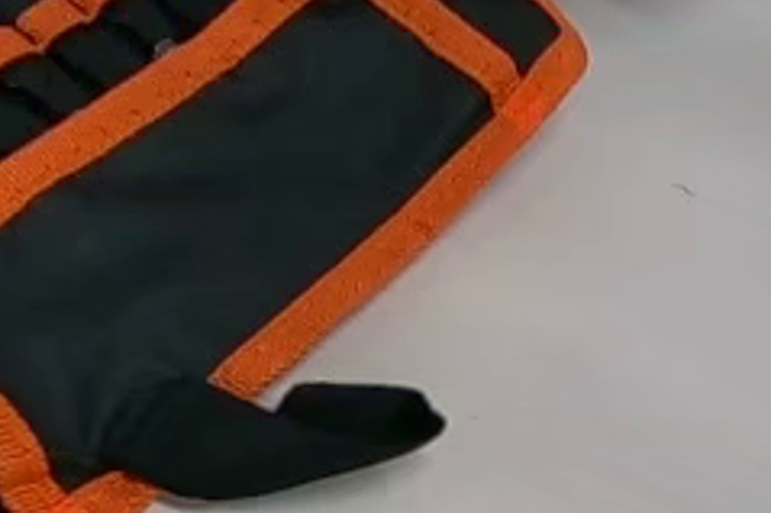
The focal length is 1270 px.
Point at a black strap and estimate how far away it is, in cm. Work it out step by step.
Position in the image: (275, 433)
Opposite edges: (108, 437), (421, 447)
Span in pixels = √((421 − 108)² + (447 − 437)²) = 313 px
True span ≈ 5.8 cm
Distance = focal length × true span / span in pixels = 1270 × 5.8 / 313 = 23.5 cm
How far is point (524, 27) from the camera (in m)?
0.300
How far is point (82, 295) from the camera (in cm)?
23.8
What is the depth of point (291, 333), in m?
0.244
